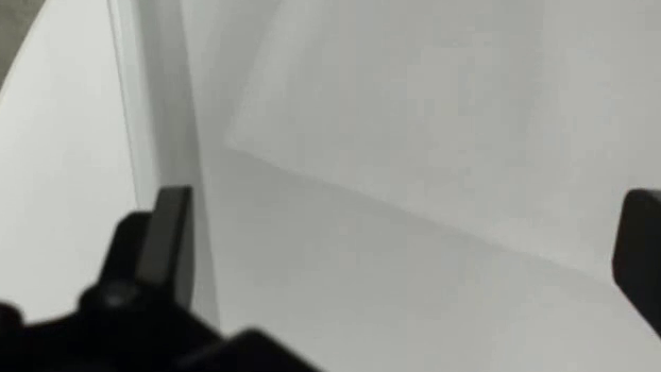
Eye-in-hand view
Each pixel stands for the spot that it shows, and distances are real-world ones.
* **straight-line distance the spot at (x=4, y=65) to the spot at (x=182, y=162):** 0.87 m
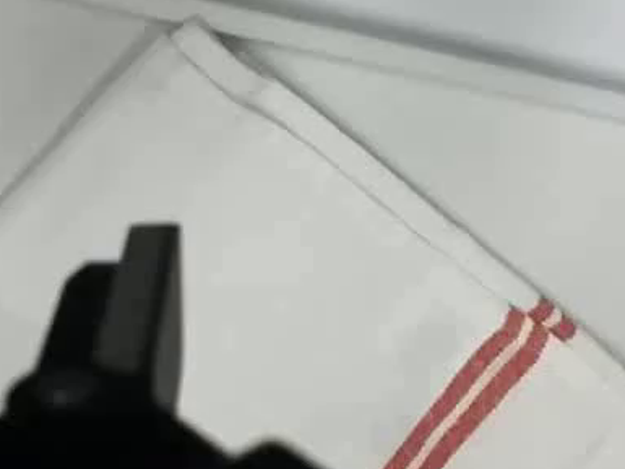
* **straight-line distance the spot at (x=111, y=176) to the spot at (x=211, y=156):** 0.04 m
